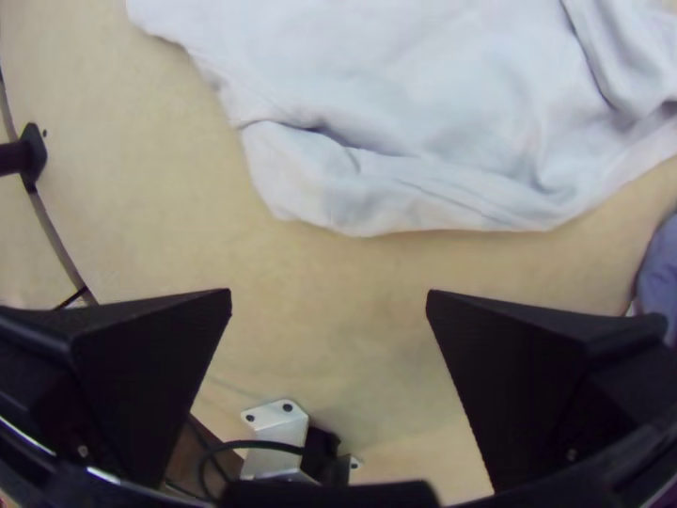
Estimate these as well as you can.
Question: Point x=464, y=102 closer than 10 cm to the lens? Write 1 for yes and 0 for no.
Answer: 0

Question: Is it the case that point x=390, y=410 lies farther from the camera than point x=183, y=312? Write 1 for yes and 0 for no.
Answer: 1

Question: From this vantage point, how far off is point x=92, y=268? [centimeters]
Answer: 20.8 cm

Question: Along the camera's depth axis, how much farther is point x=300, y=390 than point x=291, y=453? [centimeters]
Answer: 3.5 cm

Question: Say whether point x=285, y=272 is located less than 41 cm from the camera that shot this. Write 1 for yes and 0 for no.
Answer: 1

Question: how far point x=92, y=268 from point x=285, y=272
[centimeters]
Answer: 16.8 cm

Question: Now find how far point x=183, y=312 is from point x=291, y=453. [centimeters]
Answer: 17.1 cm

